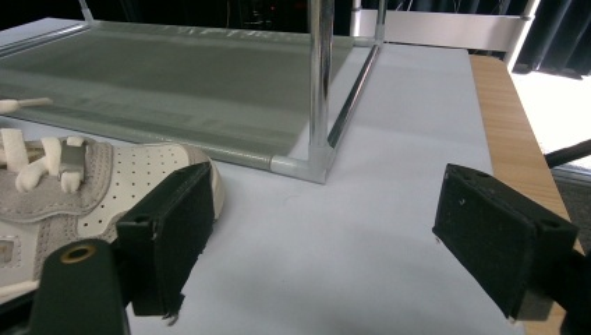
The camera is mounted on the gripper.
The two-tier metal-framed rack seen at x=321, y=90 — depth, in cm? about 15.2 centimeters
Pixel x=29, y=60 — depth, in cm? about 37.6 centimeters
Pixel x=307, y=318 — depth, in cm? about 12.4 centimeters
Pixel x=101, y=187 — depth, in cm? about 12.8 centimeters
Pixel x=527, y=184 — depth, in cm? about 19.3 centimeters
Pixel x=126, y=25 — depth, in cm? about 48.2 centimeters
